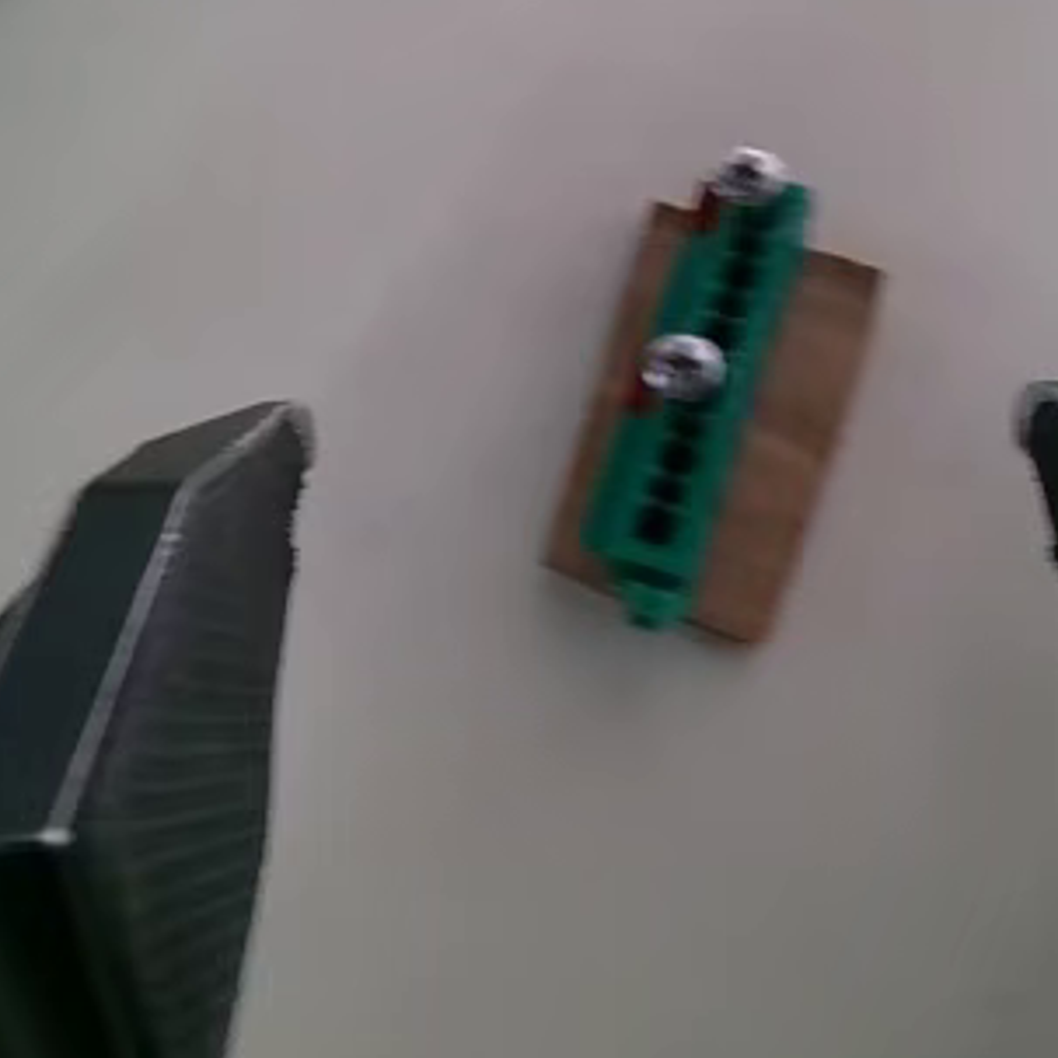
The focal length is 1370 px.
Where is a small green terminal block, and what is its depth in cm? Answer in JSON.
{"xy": [654, 511], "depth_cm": 14.8}
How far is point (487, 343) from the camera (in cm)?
16.7
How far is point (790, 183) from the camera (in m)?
0.156
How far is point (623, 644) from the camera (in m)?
0.154
